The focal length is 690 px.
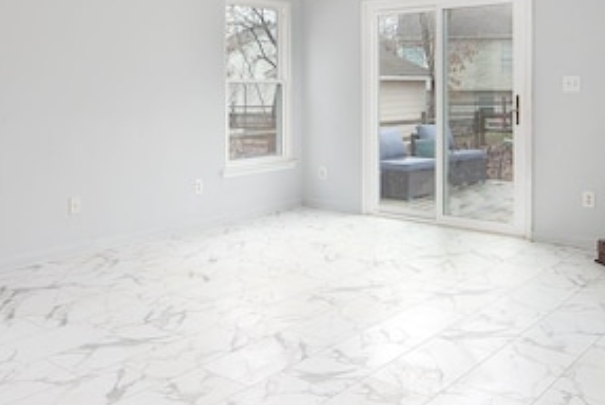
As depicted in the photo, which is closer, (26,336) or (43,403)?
(43,403)

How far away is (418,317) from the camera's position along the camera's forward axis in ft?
12.5

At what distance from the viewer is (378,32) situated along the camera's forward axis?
6.31 m

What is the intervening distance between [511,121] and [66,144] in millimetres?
3468

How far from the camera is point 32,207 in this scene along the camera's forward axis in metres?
4.73

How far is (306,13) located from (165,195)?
2441 millimetres

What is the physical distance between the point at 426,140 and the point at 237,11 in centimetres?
210

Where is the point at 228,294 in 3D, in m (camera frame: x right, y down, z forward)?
(-0.45, 0.54, 4.21)

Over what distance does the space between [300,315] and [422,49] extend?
315 cm

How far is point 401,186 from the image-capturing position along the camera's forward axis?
21.3 ft

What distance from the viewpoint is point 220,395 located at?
2863mm

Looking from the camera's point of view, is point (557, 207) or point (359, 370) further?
point (557, 207)

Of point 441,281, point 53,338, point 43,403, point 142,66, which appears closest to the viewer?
point 43,403

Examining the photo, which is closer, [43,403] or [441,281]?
[43,403]

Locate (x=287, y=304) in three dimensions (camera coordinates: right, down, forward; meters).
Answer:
(-0.09, 0.57, 4.03)

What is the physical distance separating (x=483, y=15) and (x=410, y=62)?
794 millimetres

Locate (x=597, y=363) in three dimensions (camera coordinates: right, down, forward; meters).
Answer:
(1.30, 0.69, 3.21)

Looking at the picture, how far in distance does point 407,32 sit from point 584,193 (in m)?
2.05

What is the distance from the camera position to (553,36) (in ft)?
17.2

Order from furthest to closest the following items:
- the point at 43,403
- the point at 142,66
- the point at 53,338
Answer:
the point at 142,66, the point at 53,338, the point at 43,403

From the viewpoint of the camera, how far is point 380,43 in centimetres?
633

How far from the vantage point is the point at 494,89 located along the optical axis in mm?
5676

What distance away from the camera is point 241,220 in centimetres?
634
